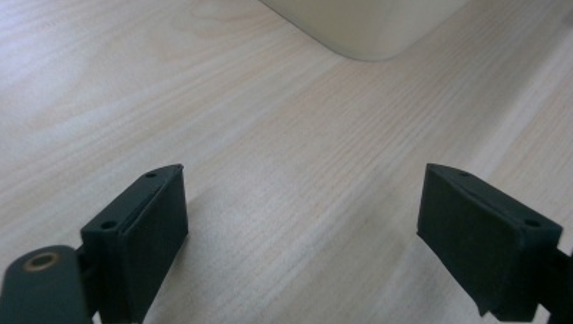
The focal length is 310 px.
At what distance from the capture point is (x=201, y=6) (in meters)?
0.160

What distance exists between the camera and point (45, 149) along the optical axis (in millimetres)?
111

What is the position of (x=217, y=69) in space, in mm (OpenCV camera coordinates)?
(-31, -42, 140)

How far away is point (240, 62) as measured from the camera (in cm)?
14.4

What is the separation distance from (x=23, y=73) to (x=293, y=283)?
0.452 feet

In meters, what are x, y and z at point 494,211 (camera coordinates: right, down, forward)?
(0.045, 0.011, 0.069)

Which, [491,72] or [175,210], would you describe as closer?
[175,210]

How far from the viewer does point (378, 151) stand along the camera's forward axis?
129mm

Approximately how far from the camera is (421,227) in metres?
0.110

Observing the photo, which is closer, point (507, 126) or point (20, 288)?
point (20, 288)

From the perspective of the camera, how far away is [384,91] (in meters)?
0.146

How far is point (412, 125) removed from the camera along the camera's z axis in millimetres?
138

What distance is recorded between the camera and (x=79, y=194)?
10.5cm

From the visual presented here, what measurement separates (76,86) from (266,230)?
3.89 inches

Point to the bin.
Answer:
[366,20]

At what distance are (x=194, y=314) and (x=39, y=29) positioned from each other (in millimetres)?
145

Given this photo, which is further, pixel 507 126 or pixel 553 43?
pixel 553 43

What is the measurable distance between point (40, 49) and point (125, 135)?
6.3 centimetres
